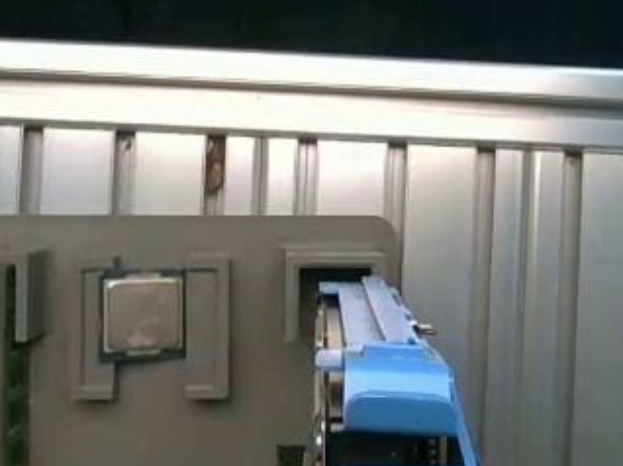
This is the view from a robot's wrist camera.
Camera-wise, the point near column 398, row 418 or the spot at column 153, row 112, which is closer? The point near column 398, row 418
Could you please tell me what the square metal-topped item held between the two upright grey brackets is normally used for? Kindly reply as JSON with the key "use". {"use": "carrying out a computer's instructions and calculations"}
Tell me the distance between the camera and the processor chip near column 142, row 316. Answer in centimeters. 32.7 centimetres
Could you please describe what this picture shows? A grey plate with raised holders carries a computer processor and a part with a blue plastic frame, in front of a ribbed silver metal surface.
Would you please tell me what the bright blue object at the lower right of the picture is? It is a blue plastic bracket or caddy attached to a dark and metallic component.
